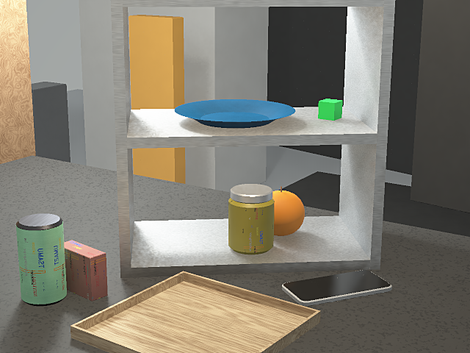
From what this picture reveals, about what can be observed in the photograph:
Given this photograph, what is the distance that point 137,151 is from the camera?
326.6 cm

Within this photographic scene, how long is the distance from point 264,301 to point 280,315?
0.129ft

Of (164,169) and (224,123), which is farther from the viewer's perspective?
(164,169)

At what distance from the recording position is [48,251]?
1.137m

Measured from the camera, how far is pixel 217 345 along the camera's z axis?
1.039 m

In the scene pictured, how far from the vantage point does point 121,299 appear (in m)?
1.182

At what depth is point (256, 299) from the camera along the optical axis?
1165 millimetres

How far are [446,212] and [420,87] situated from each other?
132.5cm

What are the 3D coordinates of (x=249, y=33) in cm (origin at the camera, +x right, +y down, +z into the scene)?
(7.2, -72.1, 403.7)

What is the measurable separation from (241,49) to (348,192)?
265.5cm

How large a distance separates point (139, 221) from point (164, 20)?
67.52 inches

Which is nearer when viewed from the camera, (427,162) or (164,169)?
(427,162)

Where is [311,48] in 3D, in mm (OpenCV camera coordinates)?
(469, -783, 4887)

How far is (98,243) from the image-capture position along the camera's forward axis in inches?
55.65

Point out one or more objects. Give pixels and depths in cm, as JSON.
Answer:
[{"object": "tray", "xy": [196, 320], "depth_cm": 111.0}, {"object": "can", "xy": [41, 259], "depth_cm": 113.6}]

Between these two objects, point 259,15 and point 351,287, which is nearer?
point 351,287

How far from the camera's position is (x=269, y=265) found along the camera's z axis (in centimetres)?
128.1

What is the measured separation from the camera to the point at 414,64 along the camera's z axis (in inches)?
173.47
